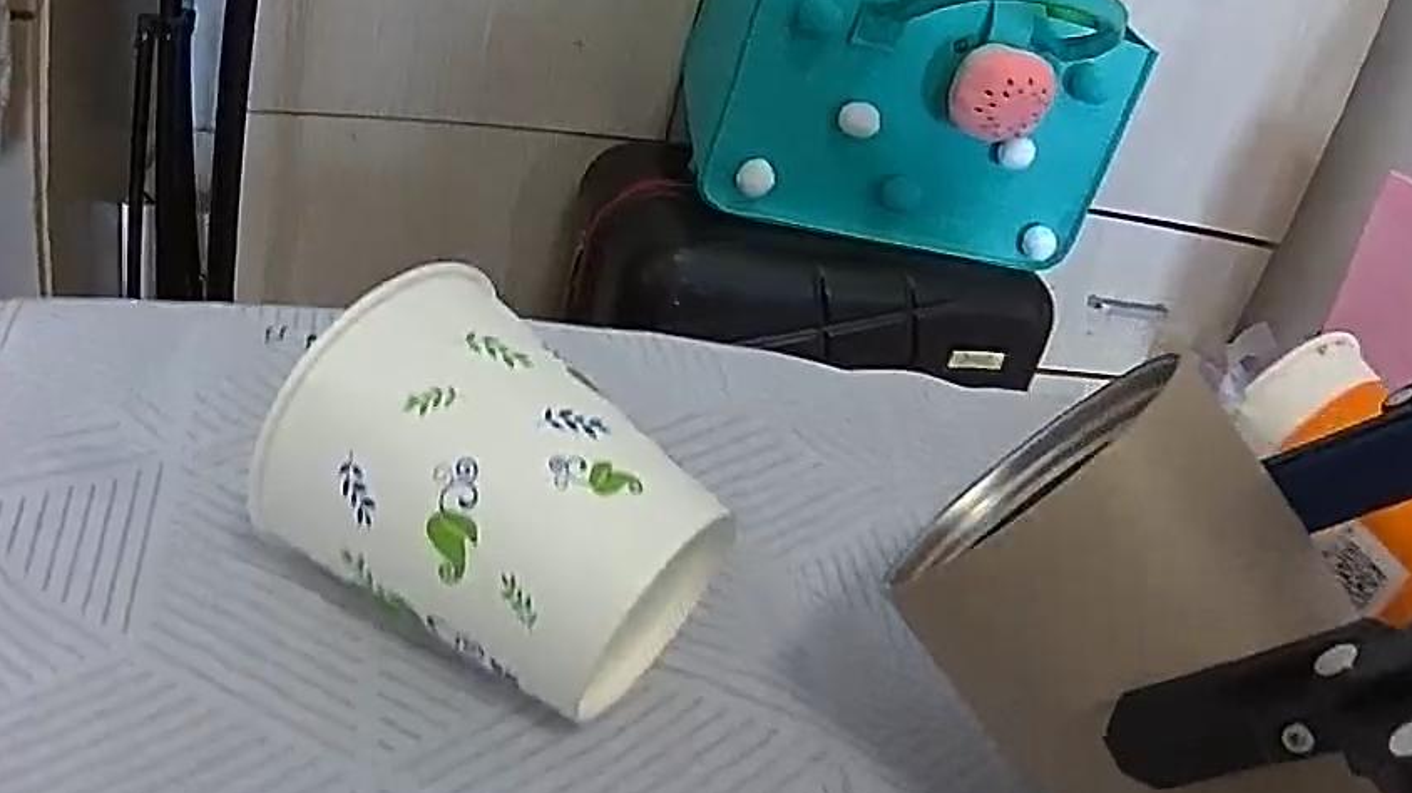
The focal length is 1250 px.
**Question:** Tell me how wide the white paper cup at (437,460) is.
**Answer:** approximately 5.7 centimeters

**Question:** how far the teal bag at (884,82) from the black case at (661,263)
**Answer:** approximately 19.0 centimeters

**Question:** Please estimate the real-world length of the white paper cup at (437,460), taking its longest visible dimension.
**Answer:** approximately 9.6 centimeters

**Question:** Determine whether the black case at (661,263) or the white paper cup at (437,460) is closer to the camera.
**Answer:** the white paper cup

